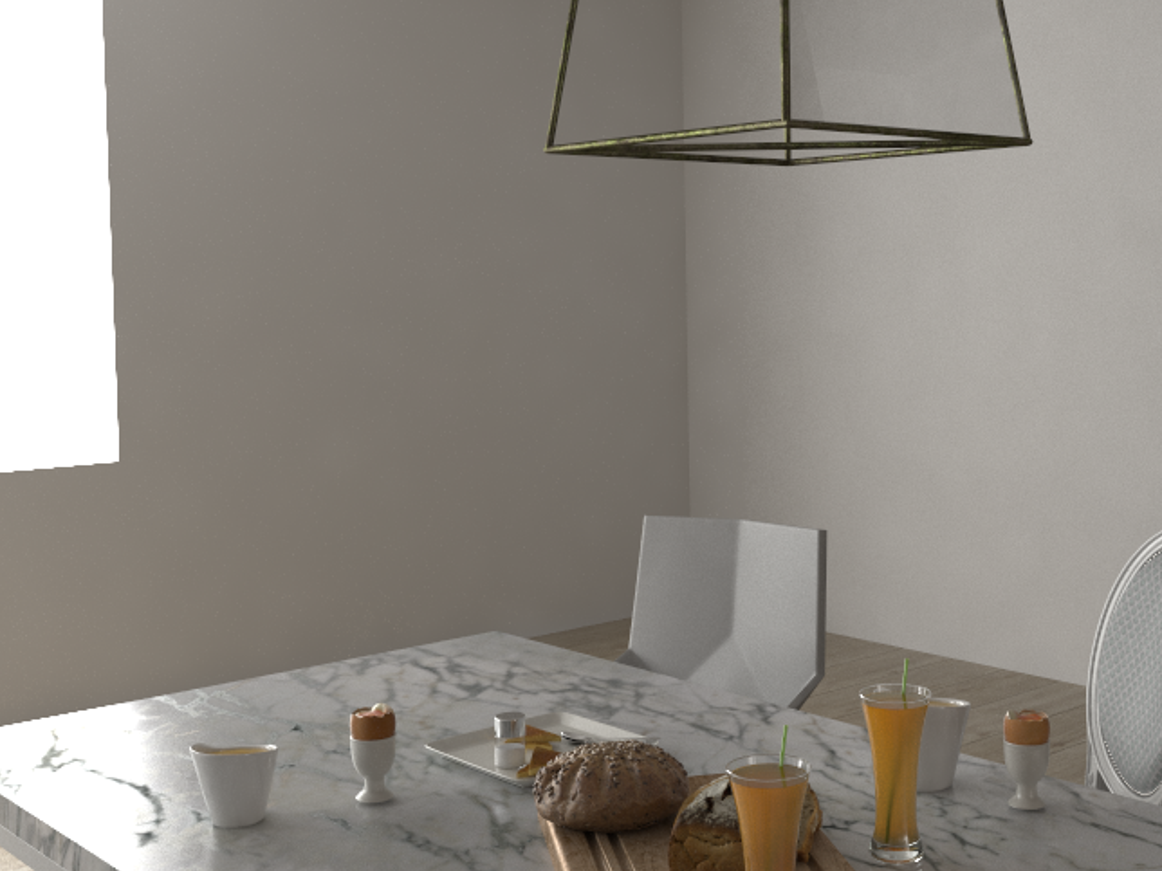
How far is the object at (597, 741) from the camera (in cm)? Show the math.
Endpoints: (562, 738), (658, 742)
Actual span ≈ 11.7 cm
Span in pixels = √((658 - 562)² + (742 - 738)²) = 96 px
Focal length ≈ 1600 px
Distance from the camera = focal length · actual span / span in pixels = 1600 · 11.7 / 96 = 195.0 cm
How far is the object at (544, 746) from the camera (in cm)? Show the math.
Endpoints: (451, 760), (643, 735)
Actual span ≈ 23.3 cm
Span in pixels = √((643 - 451)² + (760 - 735)²) = 194 px
Distance from the camera = focal length · actual span / span in pixels = 1600 · 23.3 / 194 = 192.2 cm
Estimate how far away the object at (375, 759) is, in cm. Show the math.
Endpoints: (371, 706), (374, 804)
Actual span ≈ 10.8 cm
Span in pixels = √((374 - 371)² + (804 - 706)²) = 98 px
Distance from the camera = focal length · actual span / span in pixels = 1600 · 10.8 / 98 = 176.3 cm
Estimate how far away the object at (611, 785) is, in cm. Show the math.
Endpoints: (534, 795), (687, 776)
Actual span ≈ 15.6 cm
Span in pixels = √((687 - 534)² + (795 - 776)²) = 154 px
Distance from the camera = focal length · actual span / span in pixels = 1600 · 15.6 / 154 = 162.1 cm
